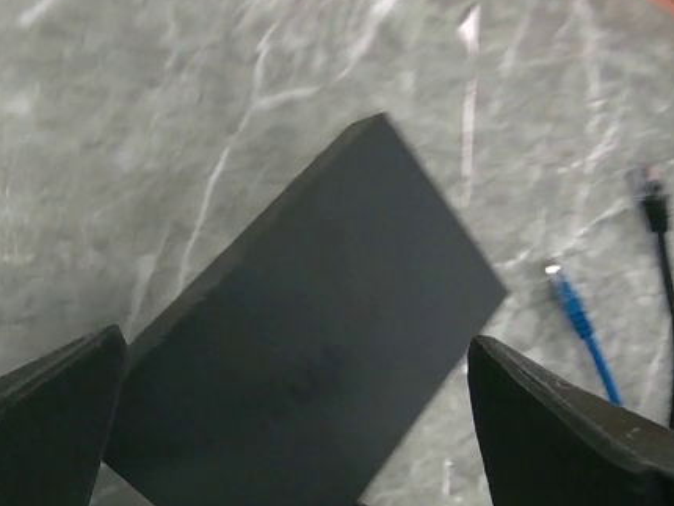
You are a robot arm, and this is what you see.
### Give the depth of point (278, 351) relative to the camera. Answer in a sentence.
The distance between the lens and point (278, 351) is 8.3 in.

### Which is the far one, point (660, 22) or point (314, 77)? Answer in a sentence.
Between point (660, 22) and point (314, 77), the object deeper in the scene is point (660, 22).

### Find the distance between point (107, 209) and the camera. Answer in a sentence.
The distance from the camera to point (107, 209) is 8.2 in.

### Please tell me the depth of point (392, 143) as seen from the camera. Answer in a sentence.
Along the camera's viewing axis, point (392, 143) is 9.5 in out.

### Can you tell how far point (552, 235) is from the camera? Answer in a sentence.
By my estimate, point (552, 235) is 12.8 in from the camera.

